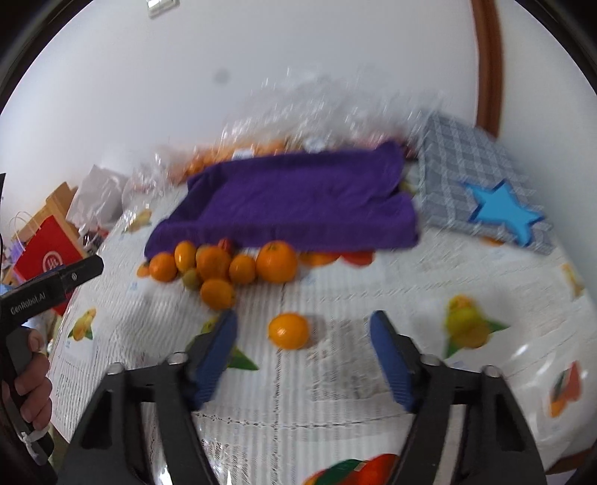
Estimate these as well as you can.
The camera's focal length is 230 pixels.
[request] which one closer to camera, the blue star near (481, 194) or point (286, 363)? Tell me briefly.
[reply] Should be point (286, 363).
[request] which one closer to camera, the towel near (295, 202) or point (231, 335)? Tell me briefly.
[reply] Should be point (231, 335).
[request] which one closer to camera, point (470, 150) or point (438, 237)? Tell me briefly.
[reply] Should be point (438, 237).
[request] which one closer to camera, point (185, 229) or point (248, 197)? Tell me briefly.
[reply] Should be point (185, 229).
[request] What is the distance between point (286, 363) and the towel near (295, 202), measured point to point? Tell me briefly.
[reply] Somewhere around 22.9 centimeters.
